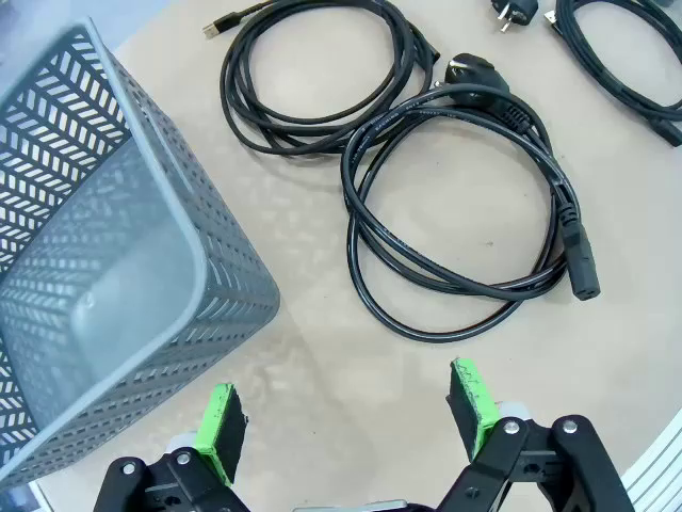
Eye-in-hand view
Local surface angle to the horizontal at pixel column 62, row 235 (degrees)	1 degree
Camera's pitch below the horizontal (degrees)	77 degrees
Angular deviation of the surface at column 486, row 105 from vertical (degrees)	13 degrees
